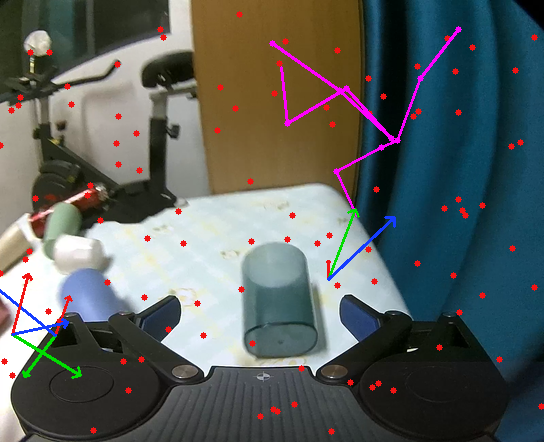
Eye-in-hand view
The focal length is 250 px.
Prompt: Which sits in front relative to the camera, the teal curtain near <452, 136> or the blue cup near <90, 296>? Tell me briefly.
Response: The nearer one is the blue cup.

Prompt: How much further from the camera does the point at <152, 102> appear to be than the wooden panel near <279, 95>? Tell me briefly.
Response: 24.8 centimetres more distance.

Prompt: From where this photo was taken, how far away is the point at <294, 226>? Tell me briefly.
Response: Approximately 36.9 centimetres.

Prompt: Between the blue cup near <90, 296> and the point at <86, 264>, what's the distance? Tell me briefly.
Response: I get 12.5 centimetres.

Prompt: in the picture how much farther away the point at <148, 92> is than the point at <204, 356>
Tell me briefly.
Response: Looks like 64.8 centimetres.

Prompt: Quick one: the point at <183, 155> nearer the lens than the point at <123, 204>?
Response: no

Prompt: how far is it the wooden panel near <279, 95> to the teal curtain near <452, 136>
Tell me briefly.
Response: They're about 29.5 centimetres apart.

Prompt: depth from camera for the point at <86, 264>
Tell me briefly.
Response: The camera is 27.9 centimetres from the point at <86, 264>.

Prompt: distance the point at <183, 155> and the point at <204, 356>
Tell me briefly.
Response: They're about 98.1 centimetres apart.

